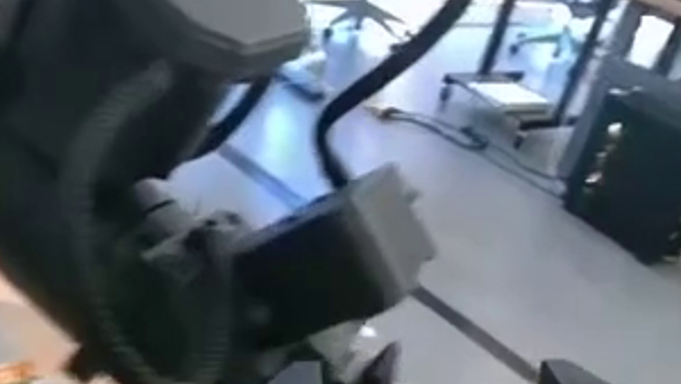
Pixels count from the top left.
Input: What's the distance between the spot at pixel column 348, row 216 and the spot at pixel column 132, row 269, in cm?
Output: Approximately 6.3cm
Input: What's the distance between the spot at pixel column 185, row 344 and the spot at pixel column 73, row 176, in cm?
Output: Approximately 5.5cm
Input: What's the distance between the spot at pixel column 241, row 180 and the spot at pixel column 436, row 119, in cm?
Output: Approximately 119.4cm
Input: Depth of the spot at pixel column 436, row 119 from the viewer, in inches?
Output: Approximately 134.7in
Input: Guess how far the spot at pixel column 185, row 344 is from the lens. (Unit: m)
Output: Approximately 0.208m
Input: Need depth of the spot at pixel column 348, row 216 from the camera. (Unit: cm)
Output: Approximately 20.1cm
